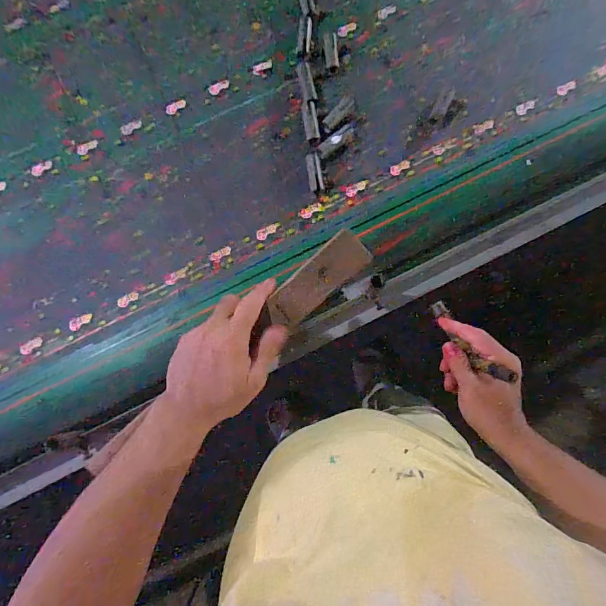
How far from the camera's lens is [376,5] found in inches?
25.52

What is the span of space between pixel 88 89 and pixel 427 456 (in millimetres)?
730

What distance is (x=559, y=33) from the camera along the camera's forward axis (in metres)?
0.617

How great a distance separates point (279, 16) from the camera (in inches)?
25.35

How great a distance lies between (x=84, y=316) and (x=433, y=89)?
0.640 meters

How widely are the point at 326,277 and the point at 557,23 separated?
0.556 metres

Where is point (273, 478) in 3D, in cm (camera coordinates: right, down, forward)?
(-2.9, 17.9, 36.8)

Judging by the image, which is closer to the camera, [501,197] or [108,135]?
[501,197]

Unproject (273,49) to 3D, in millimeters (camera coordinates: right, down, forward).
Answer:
(-45, -400, 637)

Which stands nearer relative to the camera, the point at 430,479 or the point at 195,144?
the point at 430,479

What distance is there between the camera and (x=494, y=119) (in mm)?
601

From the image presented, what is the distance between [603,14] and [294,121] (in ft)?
1.714

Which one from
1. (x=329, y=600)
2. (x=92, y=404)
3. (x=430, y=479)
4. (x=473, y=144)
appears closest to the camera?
(x=329, y=600)

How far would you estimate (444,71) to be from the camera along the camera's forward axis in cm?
62.6

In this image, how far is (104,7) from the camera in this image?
67.6 cm

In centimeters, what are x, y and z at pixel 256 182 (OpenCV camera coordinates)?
(-6.9, -18.1, 59.5)

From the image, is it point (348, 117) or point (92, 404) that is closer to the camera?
point (92, 404)

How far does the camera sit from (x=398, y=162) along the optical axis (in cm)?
59.4

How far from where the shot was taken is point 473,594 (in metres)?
0.214

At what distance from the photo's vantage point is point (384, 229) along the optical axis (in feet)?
1.876

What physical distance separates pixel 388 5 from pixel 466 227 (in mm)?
396

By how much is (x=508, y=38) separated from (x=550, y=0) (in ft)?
0.297

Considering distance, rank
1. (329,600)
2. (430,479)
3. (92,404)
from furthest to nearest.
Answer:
(92,404) > (430,479) > (329,600)
